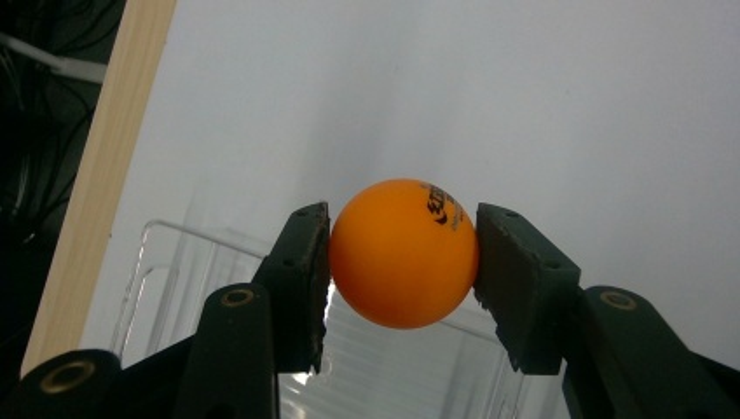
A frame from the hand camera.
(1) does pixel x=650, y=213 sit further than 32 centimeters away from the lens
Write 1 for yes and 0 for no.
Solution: 0
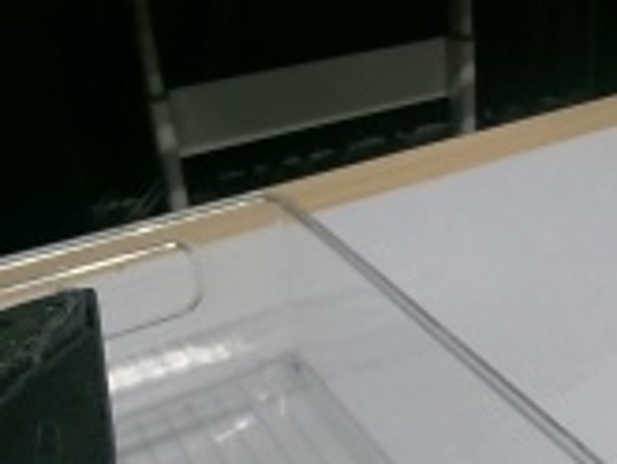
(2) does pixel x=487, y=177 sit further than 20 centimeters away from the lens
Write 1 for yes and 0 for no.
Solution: 1
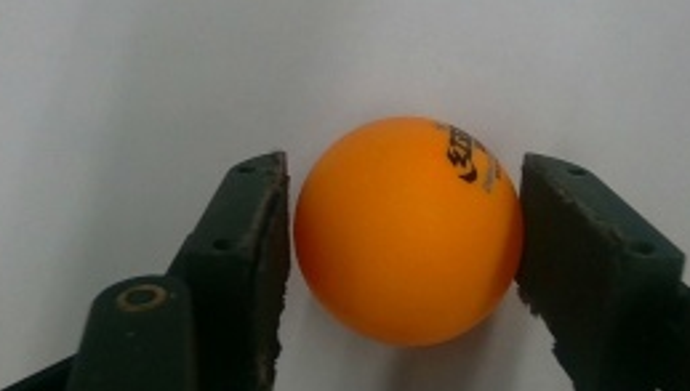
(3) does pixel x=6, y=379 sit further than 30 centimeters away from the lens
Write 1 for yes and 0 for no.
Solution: 0
